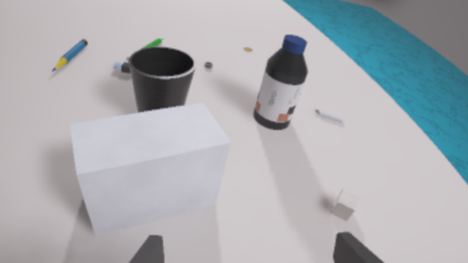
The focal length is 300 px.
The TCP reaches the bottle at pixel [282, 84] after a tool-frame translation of 5.9 cm to the right, 6.4 cm up and 26.2 cm forward.
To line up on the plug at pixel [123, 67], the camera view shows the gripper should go up.
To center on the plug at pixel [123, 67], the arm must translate left.
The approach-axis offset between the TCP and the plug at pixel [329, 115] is 34.2 cm.
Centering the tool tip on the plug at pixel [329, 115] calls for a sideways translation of 15.1 cm to the right.
